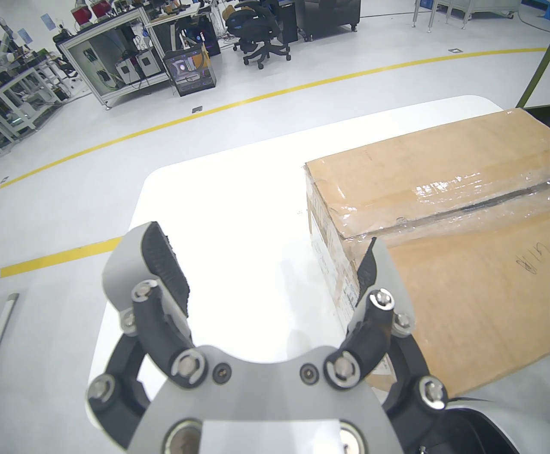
checking depth order, the spot at pixel <354, 341> or the spot at pixel <83, 383> nearer the camera? Answer in a sentence.
Answer: Depth-wise, of the spot at pixel <354, 341> and the spot at pixel <83, 383>, the nearer is the spot at pixel <354, 341>.
Please identify which of the spot at pixel <386, 133> and the spot at pixel <79, 126> is nearest the camera. Answer in a sentence.
Answer: For the spot at pixel <386, 133> versus the spot at pixel <79, 126>, closer to the camera is the spot at pixel <386, 133>.
Say the depth of the spot at pixel <197, 106>. Measure in mm. A rough figure will do. Answer in a sentence.
Answer: The spot at pixel <197, 106> is at a depth of 2196 mm.
Along the viewing direction, how far away is the spot at pixel <220, 126> in mm? A rough figure will do. Answer in a sentence.
Answer: The spot at pixel <220, 126> has a depth from the camera of 1882 mm.
camera to the spot at pixel <90, 297> distance pls
Measure in mm. A rough figure will do. Answer in a sentence.
Answer: The camera depth at the spot at pixel <90, 297> is 1093 mm.
Measure how far the spot at pixel <79, 126> and the spot at pixel <386, 133> are from each other. Measure in mm. A rough figure will do. Answer in a sentence.
Answer: The straight-line distance between the spot at pixel <79, 126> and the spot at pixel <386, 133> is 3707 mm.
